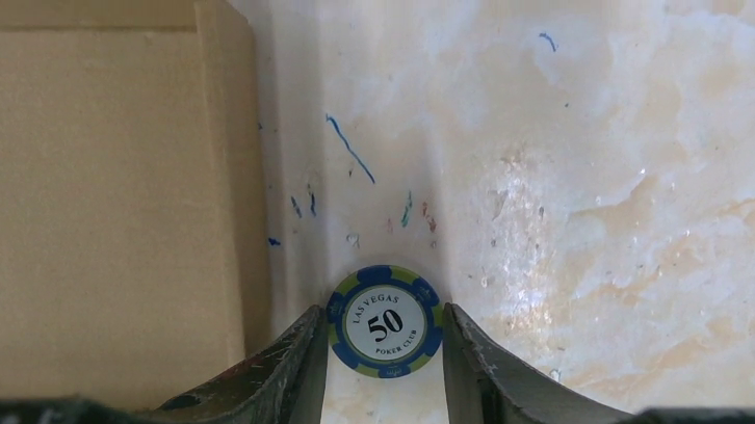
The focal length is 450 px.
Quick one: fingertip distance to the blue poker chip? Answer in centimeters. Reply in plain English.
Close to 0.3 cm.
